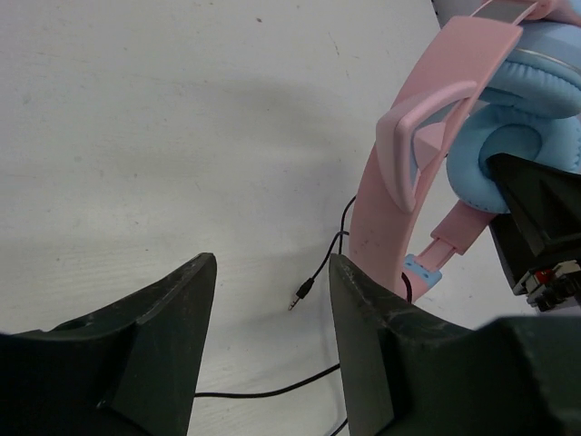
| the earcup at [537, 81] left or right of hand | right |
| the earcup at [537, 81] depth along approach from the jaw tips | 9.7 centimeters |
